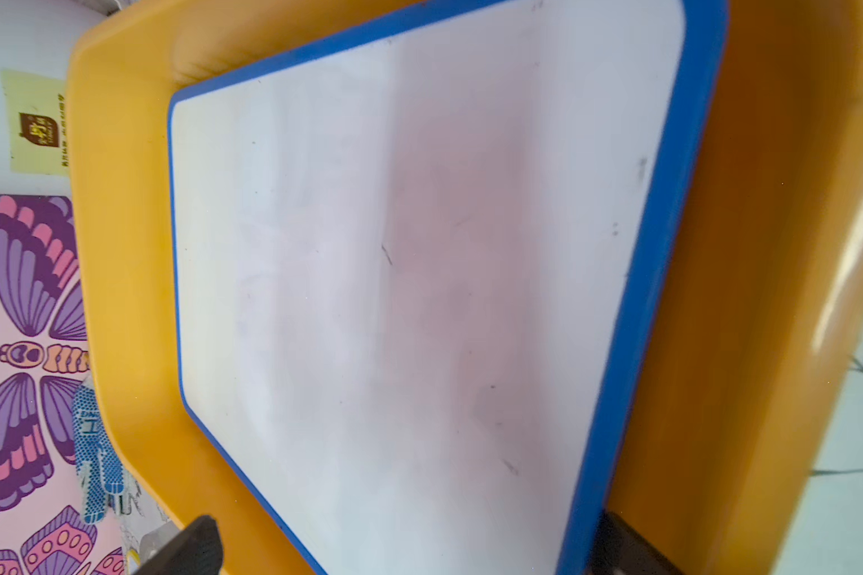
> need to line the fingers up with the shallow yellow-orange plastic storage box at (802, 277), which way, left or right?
right
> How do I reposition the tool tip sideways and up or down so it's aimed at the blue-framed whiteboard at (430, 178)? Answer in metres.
0.007 right, 0.073 up
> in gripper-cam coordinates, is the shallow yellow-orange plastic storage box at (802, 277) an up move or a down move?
up
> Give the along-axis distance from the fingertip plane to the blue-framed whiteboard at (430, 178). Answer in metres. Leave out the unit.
0.057
